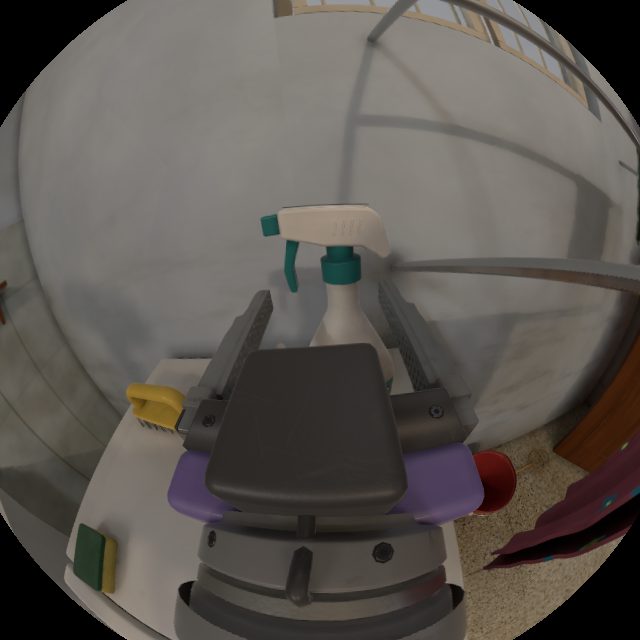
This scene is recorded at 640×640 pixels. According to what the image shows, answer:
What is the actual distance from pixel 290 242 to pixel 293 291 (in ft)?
0.138

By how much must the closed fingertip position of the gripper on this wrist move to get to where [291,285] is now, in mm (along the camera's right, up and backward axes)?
(-27, 9, -17)

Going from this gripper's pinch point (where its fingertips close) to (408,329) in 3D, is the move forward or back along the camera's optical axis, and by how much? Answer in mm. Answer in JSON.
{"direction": "back", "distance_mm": 62}

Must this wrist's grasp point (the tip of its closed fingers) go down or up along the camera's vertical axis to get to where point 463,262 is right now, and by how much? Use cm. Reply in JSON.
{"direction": "up", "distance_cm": 2.3}

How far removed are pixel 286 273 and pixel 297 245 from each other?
0.082 ft

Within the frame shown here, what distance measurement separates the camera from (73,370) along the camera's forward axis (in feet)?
1.694

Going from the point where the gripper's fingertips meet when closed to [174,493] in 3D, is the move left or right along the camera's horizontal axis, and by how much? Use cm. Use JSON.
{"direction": "left", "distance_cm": 4.0}

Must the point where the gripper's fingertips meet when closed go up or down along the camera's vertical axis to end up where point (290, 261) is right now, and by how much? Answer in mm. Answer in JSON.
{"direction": "up", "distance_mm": 27}

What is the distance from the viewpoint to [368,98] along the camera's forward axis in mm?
214

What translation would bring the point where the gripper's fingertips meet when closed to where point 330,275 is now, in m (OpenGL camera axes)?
(0.005, 0.015, -0.004)

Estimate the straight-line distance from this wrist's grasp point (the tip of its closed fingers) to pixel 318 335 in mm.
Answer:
55

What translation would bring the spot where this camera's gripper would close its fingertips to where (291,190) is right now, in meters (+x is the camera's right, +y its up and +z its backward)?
(-0.047, 0.177, -0.133)

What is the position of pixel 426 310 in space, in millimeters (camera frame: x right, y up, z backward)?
(208, 19, -405)

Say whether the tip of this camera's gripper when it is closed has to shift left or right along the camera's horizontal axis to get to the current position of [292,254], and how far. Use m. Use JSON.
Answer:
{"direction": "left", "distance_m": 0.025}

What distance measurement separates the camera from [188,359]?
0.445 m

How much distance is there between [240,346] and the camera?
4.25 inches

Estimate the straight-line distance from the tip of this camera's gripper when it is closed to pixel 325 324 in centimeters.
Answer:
4.1

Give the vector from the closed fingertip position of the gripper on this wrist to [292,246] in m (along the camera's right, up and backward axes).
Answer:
(-0.025, 0.038, 0.001)

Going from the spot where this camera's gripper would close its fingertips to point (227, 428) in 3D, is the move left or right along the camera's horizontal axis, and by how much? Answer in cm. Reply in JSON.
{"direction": "left", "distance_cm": 1.9}
